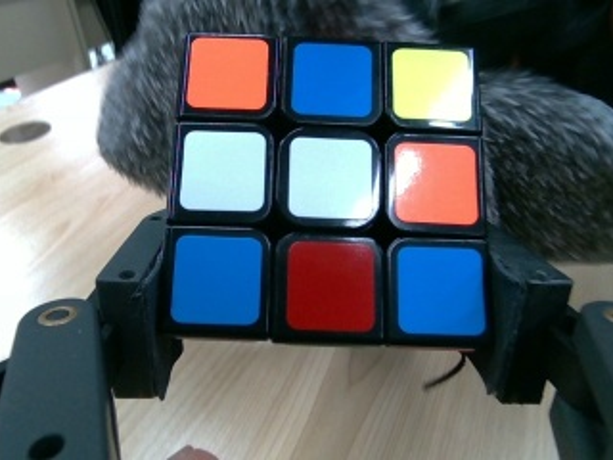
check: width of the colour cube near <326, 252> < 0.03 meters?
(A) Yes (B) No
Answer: (B)
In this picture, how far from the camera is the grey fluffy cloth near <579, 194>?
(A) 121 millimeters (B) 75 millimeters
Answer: (A)
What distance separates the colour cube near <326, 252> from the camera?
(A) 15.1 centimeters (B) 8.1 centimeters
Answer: (B)
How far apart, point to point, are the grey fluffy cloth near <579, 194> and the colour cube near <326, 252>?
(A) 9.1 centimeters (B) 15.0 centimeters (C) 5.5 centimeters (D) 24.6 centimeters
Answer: (A)
